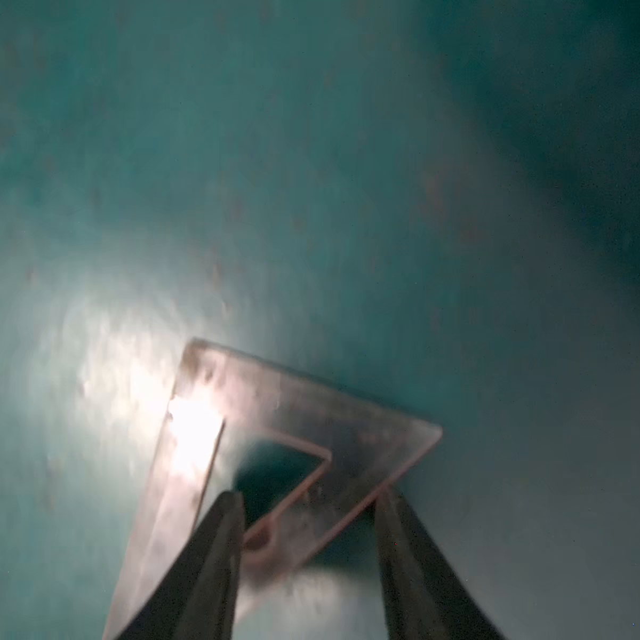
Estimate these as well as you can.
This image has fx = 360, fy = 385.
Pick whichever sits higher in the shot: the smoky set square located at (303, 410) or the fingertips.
the smoky set square located at (303, 410)
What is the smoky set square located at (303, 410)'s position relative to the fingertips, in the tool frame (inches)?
right 0.0 / up 0.8 / forward 0.6
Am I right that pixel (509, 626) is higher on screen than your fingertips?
no
